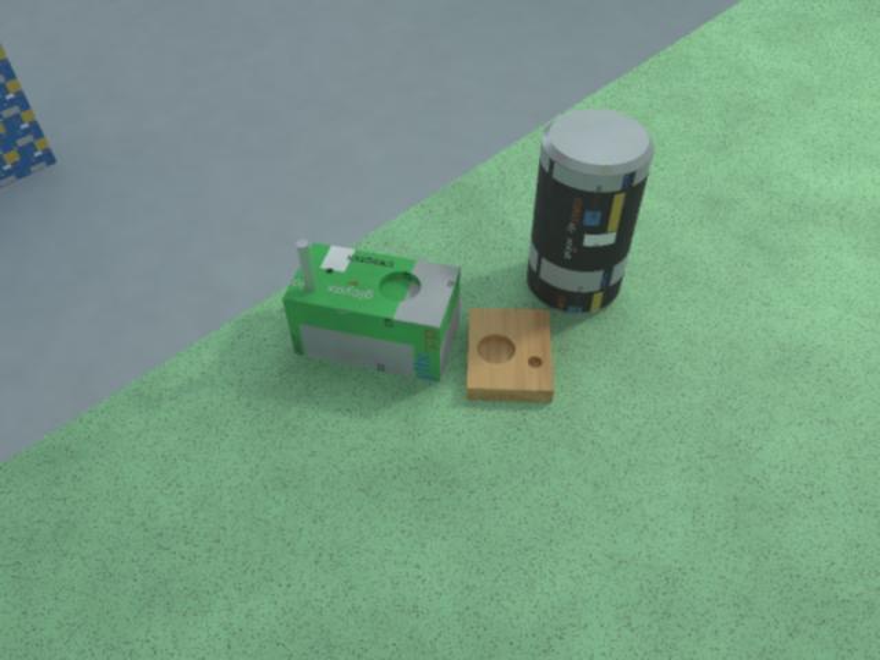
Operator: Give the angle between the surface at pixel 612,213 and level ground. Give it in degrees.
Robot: 90°
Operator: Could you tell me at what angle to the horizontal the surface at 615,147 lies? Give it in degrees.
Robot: 0°
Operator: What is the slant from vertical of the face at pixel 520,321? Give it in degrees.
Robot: 90°
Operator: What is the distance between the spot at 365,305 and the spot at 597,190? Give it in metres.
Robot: 0.15 m
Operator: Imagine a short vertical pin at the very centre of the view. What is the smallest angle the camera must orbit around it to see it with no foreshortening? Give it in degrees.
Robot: 48°
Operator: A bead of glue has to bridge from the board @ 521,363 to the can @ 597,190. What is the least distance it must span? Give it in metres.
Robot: 0.01 m
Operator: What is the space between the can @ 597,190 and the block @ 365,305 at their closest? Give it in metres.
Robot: 0.06 m
